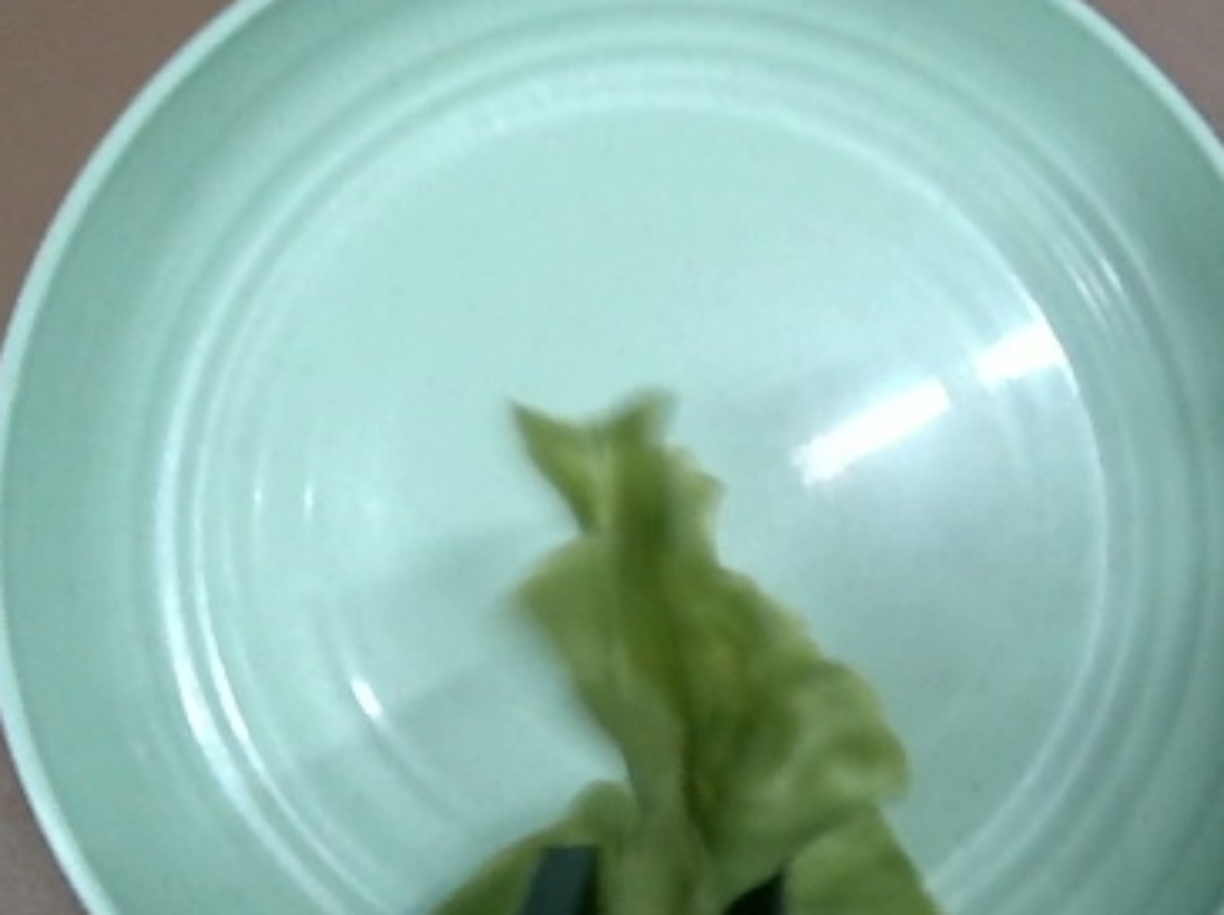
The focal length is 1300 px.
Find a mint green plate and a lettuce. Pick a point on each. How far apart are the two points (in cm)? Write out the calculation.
Mint green plate: pixel (736, 139), depth ≈ 21.8 cm
Lettuce: pixel (766, 759), depth ≈ 17.8 cm
Difference across the image ≈ 9.5 cm
Depth difference = 21.8 - 17.8 = 4.0 cm
Total distance = √(difference across the image² + depth difference²) = √(9.5² + 4.0²) = 10.3 cm
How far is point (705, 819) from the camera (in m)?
0.170
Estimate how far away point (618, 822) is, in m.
0.193
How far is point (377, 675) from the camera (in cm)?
19.8
